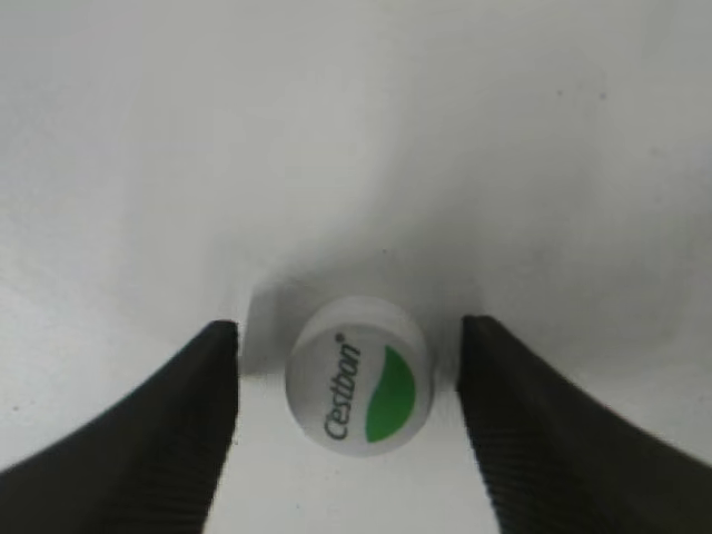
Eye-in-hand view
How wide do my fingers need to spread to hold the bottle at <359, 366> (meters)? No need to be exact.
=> I'd put it at 0.03 meters.
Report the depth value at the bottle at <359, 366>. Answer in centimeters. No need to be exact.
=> Roughly 11 centimeters.
